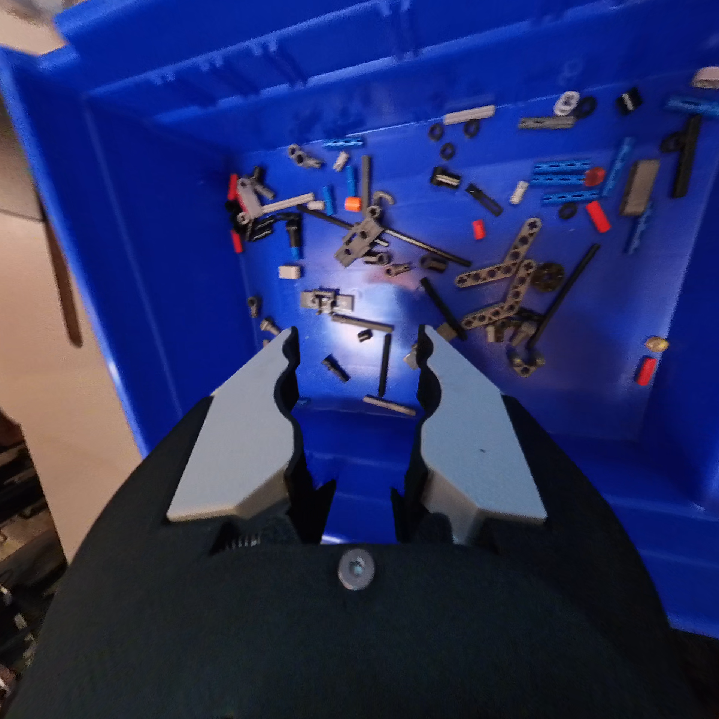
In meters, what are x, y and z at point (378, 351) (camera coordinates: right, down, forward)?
(0.013, -0.005, 0.215)

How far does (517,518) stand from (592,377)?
0.532 feet

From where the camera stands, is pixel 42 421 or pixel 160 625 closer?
pixel 160 625

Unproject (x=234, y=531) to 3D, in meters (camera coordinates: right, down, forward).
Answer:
(-0.026, 0.035, 0.062)

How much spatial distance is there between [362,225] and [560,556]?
0.17 meters

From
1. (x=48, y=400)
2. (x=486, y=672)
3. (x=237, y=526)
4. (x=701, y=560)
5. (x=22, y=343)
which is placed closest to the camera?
(x=486, y=672)

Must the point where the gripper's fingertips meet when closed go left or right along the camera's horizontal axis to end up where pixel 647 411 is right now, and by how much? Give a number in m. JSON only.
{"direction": "right", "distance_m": 0.167}

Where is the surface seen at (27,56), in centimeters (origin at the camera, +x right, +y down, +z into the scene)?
(-12.3, -11.3, 11.2)

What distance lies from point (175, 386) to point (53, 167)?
0.365 ft

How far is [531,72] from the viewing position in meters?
0.13

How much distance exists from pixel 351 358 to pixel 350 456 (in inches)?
2.74

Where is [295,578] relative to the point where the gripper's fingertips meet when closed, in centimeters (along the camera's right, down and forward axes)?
(-1.0, 5.0, -10.4)

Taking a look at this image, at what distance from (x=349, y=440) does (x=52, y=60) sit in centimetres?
22.1

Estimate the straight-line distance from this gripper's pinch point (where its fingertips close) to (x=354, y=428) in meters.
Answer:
0.09

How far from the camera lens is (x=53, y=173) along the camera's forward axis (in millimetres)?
124

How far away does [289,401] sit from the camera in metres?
0.10

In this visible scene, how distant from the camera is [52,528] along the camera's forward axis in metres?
2.34

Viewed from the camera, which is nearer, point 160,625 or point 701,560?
point 160,625

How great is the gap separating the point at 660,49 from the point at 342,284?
0.556 feet

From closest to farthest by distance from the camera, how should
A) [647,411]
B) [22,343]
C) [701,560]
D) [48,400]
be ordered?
[701,560] → [647,411] → [22,343] → [48,400]

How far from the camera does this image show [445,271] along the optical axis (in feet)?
0.60

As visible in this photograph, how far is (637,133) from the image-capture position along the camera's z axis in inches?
5.47

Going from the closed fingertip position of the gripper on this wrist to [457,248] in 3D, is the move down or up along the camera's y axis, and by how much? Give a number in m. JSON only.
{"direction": "up", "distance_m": 0.050}

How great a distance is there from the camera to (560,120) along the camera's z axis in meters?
0.14

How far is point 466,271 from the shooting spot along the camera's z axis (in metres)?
0.18

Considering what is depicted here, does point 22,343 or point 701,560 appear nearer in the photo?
point 701,560

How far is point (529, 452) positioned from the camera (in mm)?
73
